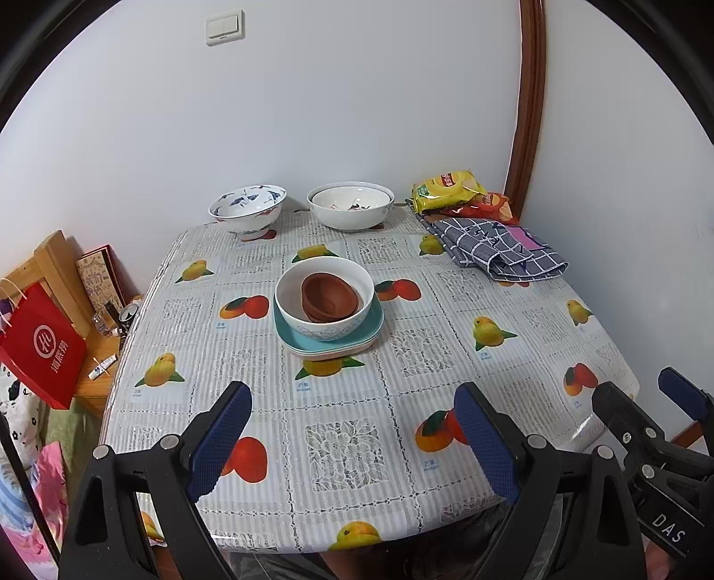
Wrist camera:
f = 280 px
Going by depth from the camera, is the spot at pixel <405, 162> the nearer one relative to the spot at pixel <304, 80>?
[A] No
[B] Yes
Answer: [A]
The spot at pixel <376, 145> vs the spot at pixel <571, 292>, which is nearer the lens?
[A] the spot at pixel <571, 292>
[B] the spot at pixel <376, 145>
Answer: [A]
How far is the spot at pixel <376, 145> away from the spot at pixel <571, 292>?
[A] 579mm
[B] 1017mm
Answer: [A]
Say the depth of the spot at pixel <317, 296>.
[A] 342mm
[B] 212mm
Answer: [A]
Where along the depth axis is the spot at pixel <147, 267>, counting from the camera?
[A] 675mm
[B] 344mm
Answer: [A]
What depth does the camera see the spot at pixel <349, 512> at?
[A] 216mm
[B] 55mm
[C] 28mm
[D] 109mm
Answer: [A]
